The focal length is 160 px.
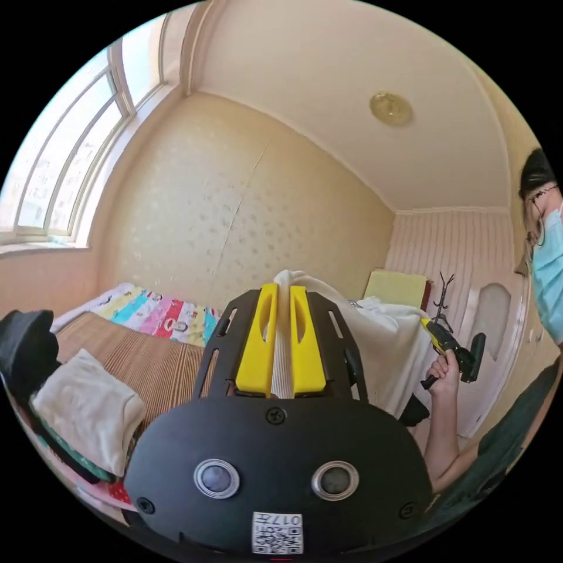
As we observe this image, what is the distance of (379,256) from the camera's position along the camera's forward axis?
2.803 meters

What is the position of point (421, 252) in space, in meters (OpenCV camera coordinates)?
(2.442, -0.627, 2.292)

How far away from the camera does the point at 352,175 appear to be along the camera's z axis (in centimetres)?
224.2

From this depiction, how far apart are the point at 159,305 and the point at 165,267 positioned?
46.6 cm

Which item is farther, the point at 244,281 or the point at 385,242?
the point at 385,242

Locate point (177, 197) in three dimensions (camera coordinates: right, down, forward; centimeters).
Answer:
(-118.0, -99.3, 142.6)

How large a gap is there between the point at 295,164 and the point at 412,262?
2556 mm

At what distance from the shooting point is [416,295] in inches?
75.48

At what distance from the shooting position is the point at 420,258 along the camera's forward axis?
90.75 inches

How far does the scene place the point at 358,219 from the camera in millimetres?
2449

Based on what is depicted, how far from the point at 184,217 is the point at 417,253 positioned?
3.603 m

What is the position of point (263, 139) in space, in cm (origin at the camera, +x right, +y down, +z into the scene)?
(-27.2, -191.3, 160.5)

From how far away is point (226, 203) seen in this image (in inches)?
66.15

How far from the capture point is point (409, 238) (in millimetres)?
2554

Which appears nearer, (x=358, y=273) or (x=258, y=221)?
(x=258, y=221)

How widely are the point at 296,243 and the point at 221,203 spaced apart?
1060 mm

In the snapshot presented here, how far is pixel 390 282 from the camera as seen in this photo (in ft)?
7.717

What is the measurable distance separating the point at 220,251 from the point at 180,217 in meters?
0.601

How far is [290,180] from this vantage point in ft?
6.229

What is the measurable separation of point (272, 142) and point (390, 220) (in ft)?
8.552

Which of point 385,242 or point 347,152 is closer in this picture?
point 347,152
